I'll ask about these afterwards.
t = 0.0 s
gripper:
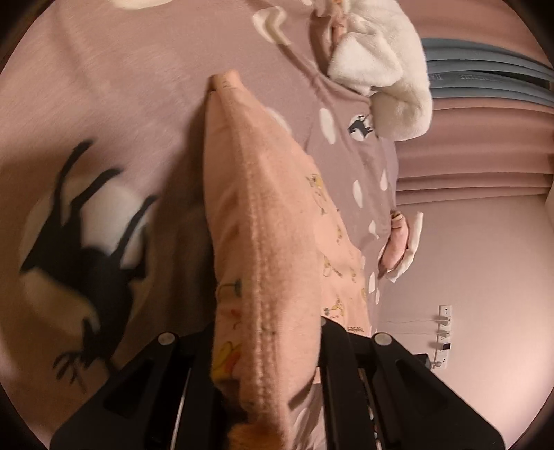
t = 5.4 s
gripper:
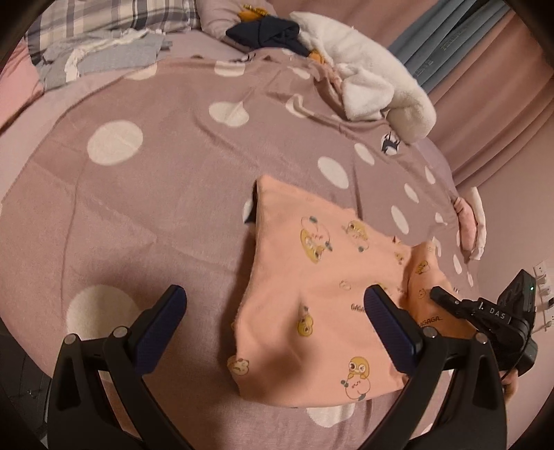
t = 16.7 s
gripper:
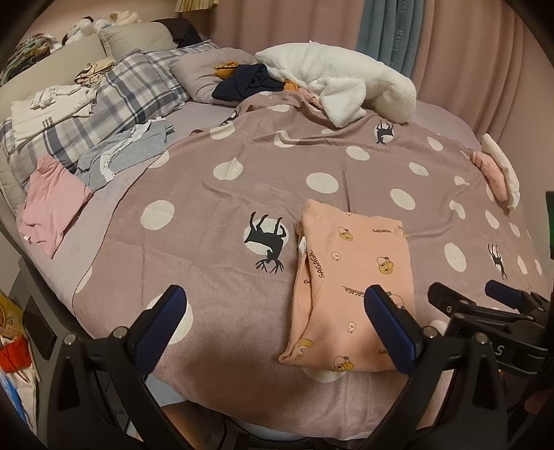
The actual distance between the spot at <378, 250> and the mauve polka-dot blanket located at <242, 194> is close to 24.1 centimeters.
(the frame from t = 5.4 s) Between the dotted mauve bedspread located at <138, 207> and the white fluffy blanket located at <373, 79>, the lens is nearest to the dotted mauve bedspread.
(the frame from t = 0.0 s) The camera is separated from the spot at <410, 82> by 33.2 centimeters.
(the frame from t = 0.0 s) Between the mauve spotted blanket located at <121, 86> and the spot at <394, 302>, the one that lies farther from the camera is the spot at <394, 302>.
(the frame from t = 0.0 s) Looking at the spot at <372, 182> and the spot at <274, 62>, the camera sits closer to the spot at <274, 62>.
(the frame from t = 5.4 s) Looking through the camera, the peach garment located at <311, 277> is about 17.2 centimeters away.
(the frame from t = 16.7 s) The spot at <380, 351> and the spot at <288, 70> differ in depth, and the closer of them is the spot at <380, 351>.
